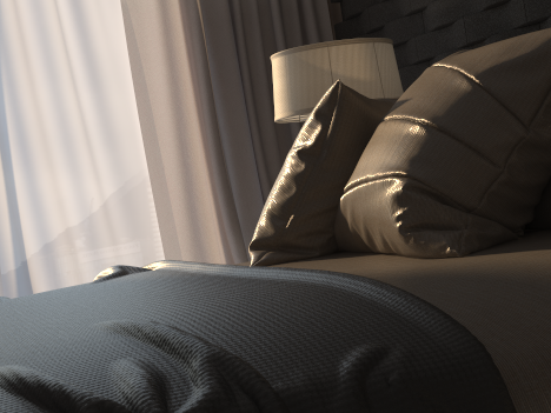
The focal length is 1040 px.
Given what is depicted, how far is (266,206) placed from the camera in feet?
7.82

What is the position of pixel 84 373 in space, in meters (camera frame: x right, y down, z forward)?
(-0.21, 0.18, 1.19)

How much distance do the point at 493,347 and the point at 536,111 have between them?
77cm

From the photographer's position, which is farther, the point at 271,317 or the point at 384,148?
the point at 384,148

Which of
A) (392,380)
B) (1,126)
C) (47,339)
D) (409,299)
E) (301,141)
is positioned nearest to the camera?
(392,380)

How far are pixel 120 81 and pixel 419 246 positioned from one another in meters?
2.82

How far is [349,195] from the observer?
7.00 ft

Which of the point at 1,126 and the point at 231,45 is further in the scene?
the point at 231,45

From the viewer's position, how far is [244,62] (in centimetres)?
462

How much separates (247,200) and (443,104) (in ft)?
8.80

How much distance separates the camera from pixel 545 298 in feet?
4.35

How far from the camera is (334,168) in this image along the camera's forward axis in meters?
2.26

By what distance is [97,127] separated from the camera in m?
4.42

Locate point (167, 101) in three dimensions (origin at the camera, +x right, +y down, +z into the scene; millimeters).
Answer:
(-459, -452, 4505)

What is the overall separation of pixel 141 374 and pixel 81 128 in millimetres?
3313

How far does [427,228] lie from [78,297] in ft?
2.21

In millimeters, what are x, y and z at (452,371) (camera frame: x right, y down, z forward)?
(190, 177, 1121)

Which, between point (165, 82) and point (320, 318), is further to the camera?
point (165, 82)

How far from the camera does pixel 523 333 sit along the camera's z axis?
4.02 ft

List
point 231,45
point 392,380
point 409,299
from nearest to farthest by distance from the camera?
point 392,380, point 409,299, point 231,45

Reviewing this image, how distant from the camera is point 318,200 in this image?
90.2 inches

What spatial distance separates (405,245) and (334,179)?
1.44 feet

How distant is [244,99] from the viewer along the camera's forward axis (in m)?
4.60
